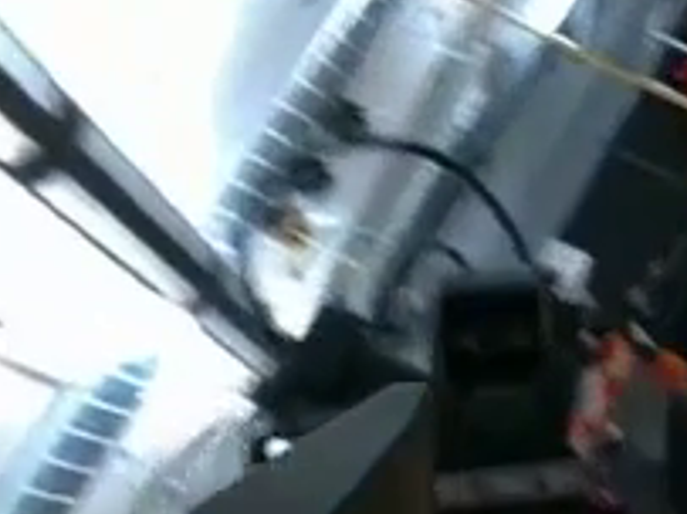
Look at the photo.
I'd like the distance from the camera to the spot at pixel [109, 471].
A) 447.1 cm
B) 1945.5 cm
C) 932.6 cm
A

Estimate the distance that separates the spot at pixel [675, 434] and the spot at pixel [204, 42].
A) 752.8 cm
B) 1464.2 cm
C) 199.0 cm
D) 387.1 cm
D

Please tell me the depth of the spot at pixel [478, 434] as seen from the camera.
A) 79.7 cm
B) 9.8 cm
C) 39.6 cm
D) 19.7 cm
C

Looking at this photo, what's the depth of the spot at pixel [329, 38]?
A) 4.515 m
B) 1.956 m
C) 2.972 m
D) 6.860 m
A

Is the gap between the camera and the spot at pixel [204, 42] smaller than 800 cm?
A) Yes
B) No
A

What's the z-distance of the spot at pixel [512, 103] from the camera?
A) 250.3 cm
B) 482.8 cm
B

